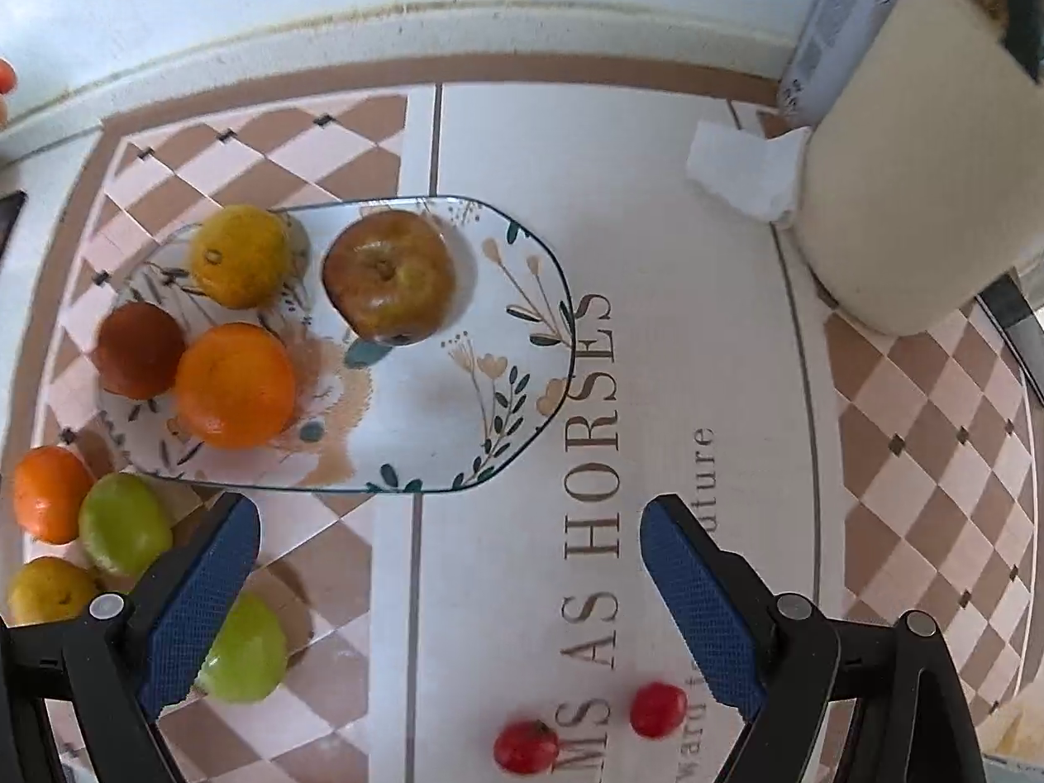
If the image is turned a quarter turn counterclockwise, does the dark red-orange fruit located at (139, 349) end up lower or higher than the brown mottled apple?
[A] lower [B] higher
[A] lower
If this photo were rotated 90 degrees counterclockwise, would the dark red-orange fruit located at (139, 349) end up below or above the brown mottled apple?
[A] above [B] below
[B] below
Suppose someone pokes the yellow citrus so it slides left in the picture; does it go toward the centre or away from the centre of the frame?
[A] away from the centre [B] toward the centre
[A] away from the centre
